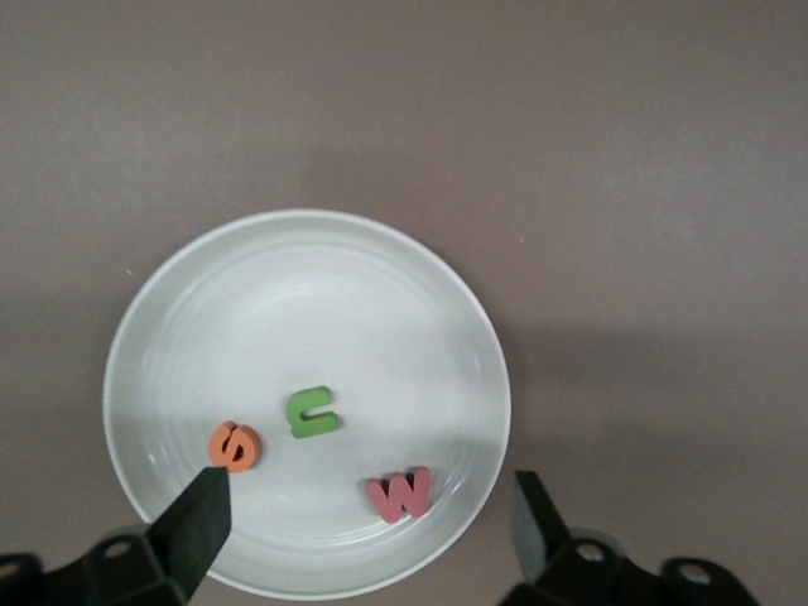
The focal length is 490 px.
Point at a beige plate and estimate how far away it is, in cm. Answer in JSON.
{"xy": [191, 304], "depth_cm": 24.3}
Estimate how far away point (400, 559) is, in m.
0.26
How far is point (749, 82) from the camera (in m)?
0.25
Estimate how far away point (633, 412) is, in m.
0.27
